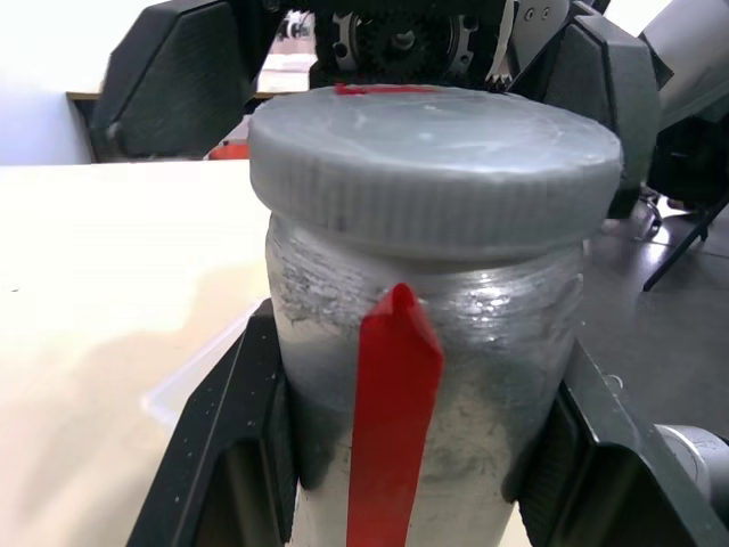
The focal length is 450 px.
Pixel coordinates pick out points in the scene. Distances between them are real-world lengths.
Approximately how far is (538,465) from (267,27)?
102 mm

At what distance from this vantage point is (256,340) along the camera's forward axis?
7.1 cm

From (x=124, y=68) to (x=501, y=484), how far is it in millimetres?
87

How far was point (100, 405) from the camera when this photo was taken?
26.3 centimetres

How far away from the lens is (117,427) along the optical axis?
0.250 meters

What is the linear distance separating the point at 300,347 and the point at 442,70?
97 mm

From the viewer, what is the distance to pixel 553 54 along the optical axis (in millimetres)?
96

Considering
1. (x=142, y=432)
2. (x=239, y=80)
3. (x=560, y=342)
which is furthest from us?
(x=142, y=432)

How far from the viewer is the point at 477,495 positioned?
0.066 meters

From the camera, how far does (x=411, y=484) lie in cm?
6.3

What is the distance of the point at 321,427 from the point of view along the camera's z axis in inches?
2.53

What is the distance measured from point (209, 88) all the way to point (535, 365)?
7.4 cm

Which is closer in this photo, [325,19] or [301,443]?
[301,443]

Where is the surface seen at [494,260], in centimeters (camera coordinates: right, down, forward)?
(1.6, -0.2, 5.3)

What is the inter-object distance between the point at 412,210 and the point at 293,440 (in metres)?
0.043

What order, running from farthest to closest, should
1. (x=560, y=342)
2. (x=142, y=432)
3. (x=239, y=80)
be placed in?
1. (x=142, y=432)
2. (x=239, y=80)
3. (x=560, y=342)

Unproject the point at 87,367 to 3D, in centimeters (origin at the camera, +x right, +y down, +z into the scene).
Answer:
(-17.9, 6.1, 29.0)

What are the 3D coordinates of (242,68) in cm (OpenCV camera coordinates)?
(-2.6, -4.3, 9.5)

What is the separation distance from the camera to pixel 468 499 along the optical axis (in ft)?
0.218

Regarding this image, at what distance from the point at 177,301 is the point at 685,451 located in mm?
398

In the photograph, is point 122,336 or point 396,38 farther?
point 122,336

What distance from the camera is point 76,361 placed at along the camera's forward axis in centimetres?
29.5

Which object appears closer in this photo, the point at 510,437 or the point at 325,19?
the point at 510,437
